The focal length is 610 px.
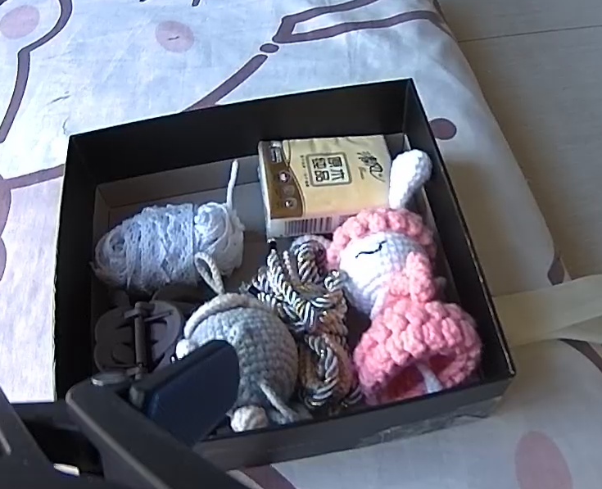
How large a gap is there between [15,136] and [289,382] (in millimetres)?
307

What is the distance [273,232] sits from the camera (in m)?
0.330

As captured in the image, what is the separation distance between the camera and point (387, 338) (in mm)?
256

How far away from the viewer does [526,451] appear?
11.08 inches

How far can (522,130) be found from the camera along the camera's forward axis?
0.605 m

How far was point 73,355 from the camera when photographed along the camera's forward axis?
0.271 m

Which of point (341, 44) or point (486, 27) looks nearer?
point (341, 44)

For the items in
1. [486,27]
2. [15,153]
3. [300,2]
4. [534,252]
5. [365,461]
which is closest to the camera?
[365,461]

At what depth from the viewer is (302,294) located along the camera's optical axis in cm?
28.8

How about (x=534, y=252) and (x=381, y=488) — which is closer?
(x=381, y=488)

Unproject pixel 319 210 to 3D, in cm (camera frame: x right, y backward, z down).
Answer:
(0.9, -32.3, -1.8)

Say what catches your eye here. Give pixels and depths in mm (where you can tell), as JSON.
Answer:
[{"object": "dark clip", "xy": [133, 331], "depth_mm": 284}, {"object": "black box", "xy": [76, 248], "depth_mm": 305}, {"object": "yellow tissue pack", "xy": [328, 174], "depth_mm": 334}, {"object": "pink crochet bunny", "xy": [402, 296], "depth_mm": 275}, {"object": "braided cord", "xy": [305, 289]}, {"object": "white strap", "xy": [574, 317], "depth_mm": 305}]

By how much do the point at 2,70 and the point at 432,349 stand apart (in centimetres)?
43.6

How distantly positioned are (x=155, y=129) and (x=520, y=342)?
9.02 inches

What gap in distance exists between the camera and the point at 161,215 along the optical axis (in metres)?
0.322

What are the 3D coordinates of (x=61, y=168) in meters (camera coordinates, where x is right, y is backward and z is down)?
(-0.170, -0.403, -0.049)

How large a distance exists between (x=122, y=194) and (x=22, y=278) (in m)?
0.086

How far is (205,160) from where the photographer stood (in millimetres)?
357
